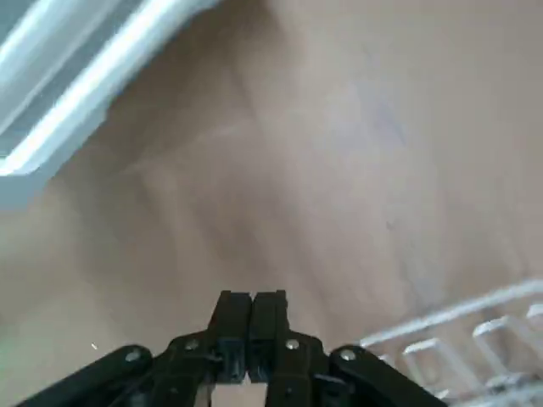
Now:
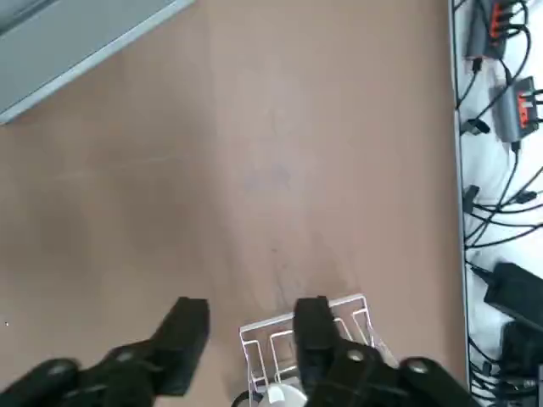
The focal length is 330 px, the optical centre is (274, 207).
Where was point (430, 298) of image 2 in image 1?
out of view
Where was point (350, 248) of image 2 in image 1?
[509, 213]
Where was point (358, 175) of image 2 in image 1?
[508, 102]
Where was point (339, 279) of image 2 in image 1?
[497, 261]
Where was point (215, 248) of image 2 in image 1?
[313, 234]
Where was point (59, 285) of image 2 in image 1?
[138, 296]
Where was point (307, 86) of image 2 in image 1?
out of view
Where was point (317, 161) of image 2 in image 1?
[440, 92]
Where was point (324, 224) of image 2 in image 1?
[463, 182]
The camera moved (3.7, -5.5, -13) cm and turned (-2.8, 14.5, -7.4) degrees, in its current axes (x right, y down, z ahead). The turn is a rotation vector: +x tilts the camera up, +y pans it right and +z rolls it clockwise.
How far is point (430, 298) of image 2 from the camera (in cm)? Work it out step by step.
Match in image 1: out of view, so can't triangulate
Depth ≈ 60.3 cm
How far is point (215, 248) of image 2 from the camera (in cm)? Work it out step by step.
Match in image 1: (313, 234)
Lens distortion: small
Without the rotation = (313, 234) rotated by (2.8, -14.5, 7.4) degrees = (226, 217)
Parallax in y = 217 − 248 = -31 px
Pixels from centre = 217 − 207 = 10 px
Depth = (focal length × move down − pixels from centre × move ahead) ÷ parallax = (330 × (-5.5) − 10 × (-13)) ÷ (-31) = (-1815 − (-130)) ÷ (-31) = -1685 ÷ (-31) = 54.4 cm
